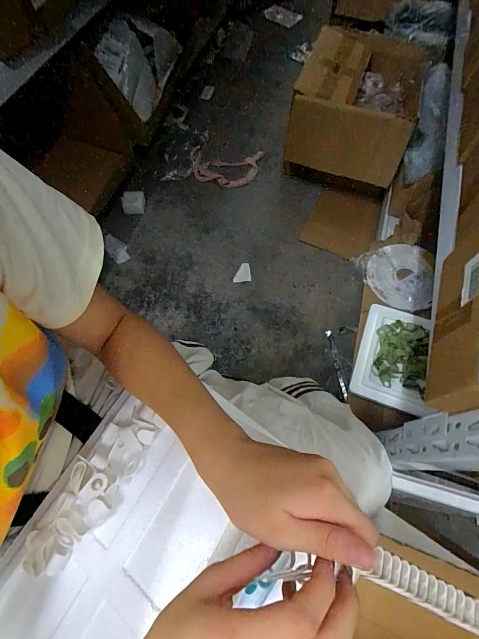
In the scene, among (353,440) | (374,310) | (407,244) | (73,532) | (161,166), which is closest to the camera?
(73,532)

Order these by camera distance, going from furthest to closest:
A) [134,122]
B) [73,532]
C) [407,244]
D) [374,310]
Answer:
[134,122], [407,244], [374,310], [73,532]

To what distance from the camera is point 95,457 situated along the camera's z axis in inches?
12.46

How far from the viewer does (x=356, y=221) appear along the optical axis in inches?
40.43

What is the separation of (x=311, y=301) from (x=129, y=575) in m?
0.753

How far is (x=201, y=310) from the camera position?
90.1cm

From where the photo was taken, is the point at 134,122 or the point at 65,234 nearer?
the point at 65,234

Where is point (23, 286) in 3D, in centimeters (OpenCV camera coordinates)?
(-16.0, -2.5, 23.9)

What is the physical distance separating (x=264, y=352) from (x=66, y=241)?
0.648 meters

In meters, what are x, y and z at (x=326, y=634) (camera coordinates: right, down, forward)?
(0.043, 0.155, 0.159)

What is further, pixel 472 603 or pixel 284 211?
pixel 284 211

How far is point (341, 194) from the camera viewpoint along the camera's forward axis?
39.22 inches

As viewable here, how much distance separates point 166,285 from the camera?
3.043ft

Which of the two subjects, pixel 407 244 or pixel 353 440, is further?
pixel 407 244

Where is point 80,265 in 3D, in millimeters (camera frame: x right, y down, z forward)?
(-133, -45, 270)

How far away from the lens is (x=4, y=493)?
259mm

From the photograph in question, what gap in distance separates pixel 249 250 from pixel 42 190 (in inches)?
29.96

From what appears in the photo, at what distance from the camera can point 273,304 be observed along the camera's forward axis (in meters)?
0.909

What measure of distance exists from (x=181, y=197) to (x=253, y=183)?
0.243 metres

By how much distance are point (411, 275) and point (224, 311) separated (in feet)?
1.586

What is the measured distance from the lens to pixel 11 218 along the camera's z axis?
219 millimetres

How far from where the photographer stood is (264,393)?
43.0 centimetres

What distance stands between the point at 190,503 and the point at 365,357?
482 millimetres
